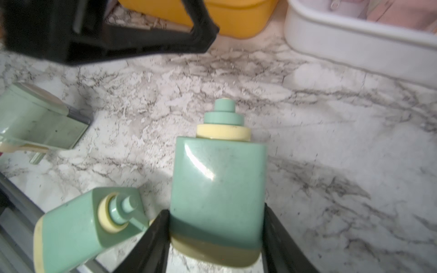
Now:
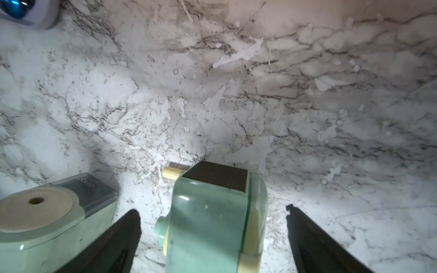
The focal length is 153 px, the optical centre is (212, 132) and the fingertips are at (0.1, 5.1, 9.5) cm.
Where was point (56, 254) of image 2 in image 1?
[41, 124]
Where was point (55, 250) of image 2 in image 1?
[43, 119]
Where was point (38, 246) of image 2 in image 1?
[37, 106]
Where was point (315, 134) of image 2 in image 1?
[212, 92]
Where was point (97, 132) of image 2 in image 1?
[93, 86]
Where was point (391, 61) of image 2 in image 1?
[245, 65]
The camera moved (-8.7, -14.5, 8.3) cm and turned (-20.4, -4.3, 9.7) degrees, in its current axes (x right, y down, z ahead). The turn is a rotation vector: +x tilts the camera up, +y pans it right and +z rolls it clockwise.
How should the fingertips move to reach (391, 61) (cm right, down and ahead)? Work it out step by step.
Same point in image 1: (245, 65)
Lens distortion: small
Corrected for the turn = (245, 65) rotated by (20.4, 4.3, -9.7) degrees = (248, -26)
Disparity in x = 248 − 391 = -143 px
Pixels from centre = 248 − 212 = 36 px
Depth = (focal length × move right − pixels from centre × move ahead) ÷ disparity = (153 × (-8.7) − 36 × 8.3) ÷ (-143) = (-1331.1 − 298.8) ÷ (-143) = -1629.9 ÷ (-143) = 11.4 cm
Right of the camera ≈ 13.4 cm
Down from the camera ≈ -4.9 cm
From the fingertips = (right, down, depth) − fingertips = (13.4, -4.9, 11.4) − (0.1, 5.1, 9.5) = (13.3, -10.0, 1.9) cm
Would the fingertips close on that exact spot? no
